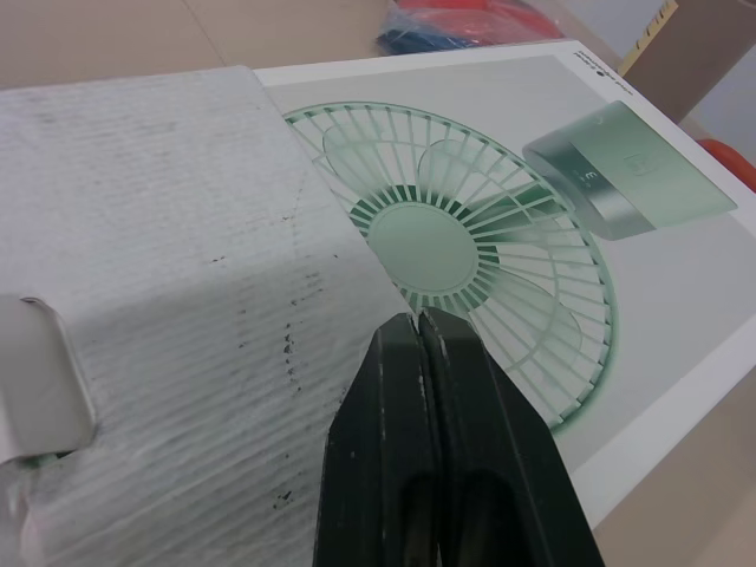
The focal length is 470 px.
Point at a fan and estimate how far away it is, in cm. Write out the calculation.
Position in the image: (470, 233)
Edge pixels: (325, 105), (607, 361)
Size in pixels = sqrt((607 - 325)^2 + (361 - 105)^2) = 381 px
Physical size: about 10.7 cm
Distance from the camera = focal length * physical size / size in pixels = 470 * 10.7 / 381 = 13.2 cm
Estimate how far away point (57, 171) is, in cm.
10.5
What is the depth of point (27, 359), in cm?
8.1
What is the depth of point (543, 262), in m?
0.13
